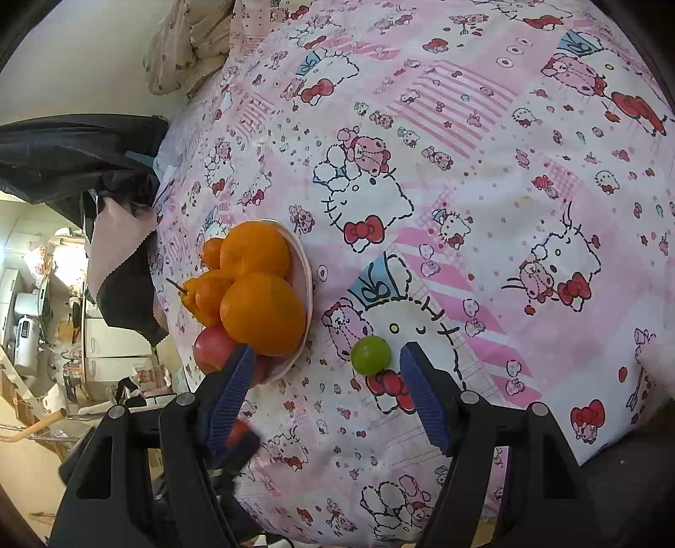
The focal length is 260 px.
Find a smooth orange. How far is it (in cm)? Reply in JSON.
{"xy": [261, 309], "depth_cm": 21.1}
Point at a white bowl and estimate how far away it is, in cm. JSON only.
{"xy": [298, 276], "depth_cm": 27.9}
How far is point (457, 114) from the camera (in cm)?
16.6
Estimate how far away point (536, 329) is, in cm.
12.9
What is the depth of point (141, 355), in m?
2.090
